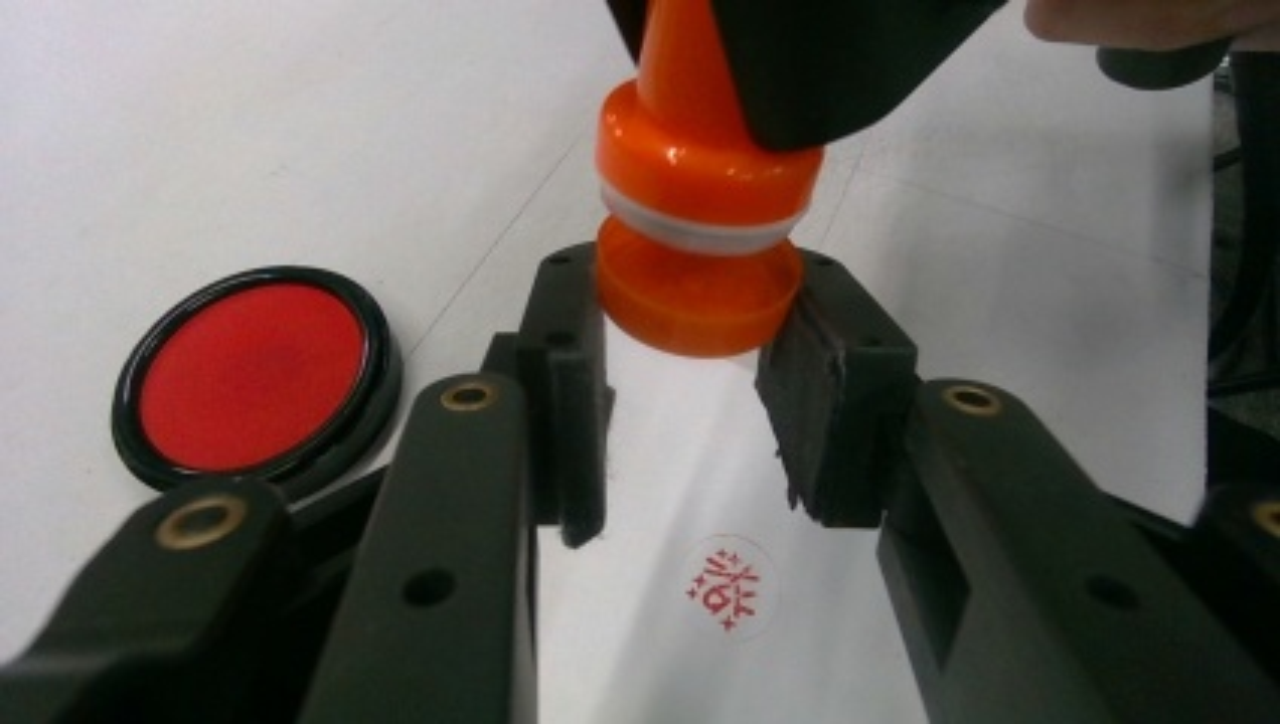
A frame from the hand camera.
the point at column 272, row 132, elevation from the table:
0.0 cm
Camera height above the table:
15.3 cm
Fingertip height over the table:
6.5 cm
